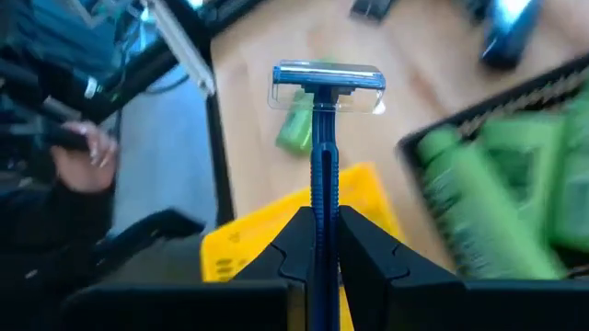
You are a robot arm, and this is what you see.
Input: Does the camera see the surface at column 452, row 18 from a shorter distance than the razor at column 324, row 138? Return a boolean.
Output: false
Input: Kindly provide the distance between the surface at column 477, row 45 and the razor at column 324, row 138. (Unit: millimetres) Number only.
Output: 222
Input: How far away from the viewer does the surface at column 453, row 255 sit, in millimetres? Number only.
Output: 160
